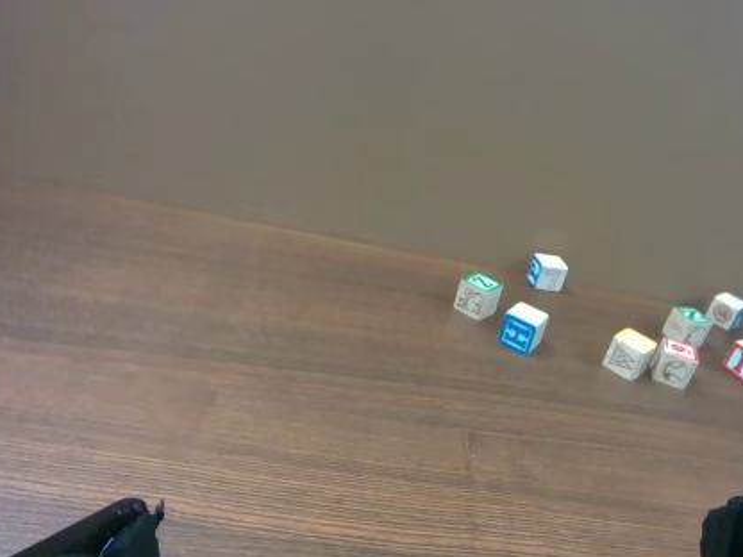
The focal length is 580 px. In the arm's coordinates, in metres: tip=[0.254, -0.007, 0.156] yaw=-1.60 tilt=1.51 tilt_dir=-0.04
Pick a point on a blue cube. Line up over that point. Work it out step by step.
Blue cube: pixel (524, 329)
Spot straight below the gripper: below the picture
Gap right in the picture ≈ 0.108 m
Gap up in the picture ≈ 0.357 m
Picture right, in the arm's axes = (cos(yaw), sin(yaw)) = (cos(-1.60), sin(-1.60)) = (-0.029, -1.000)
Picture up, in the arm's axes = (-sin(yaw), cos(yaw)) = (1.000, -0.029)
Move = gap right × picture right + gap up × picture up = 0.108 × (-0.029, -1.000) + 0.357 × (1.000, -0.029) = (0.354, -0.118) m
Target = tip + move = (0.254, -0.007) + (0.354, -0.118) = (0.608, -0.125) m
Distance to move = √(0.354² + (-0.118)²) = 0.373 m
Lined up before moving (within 0.02 m)? 0.373 ≥ 0.02, so no
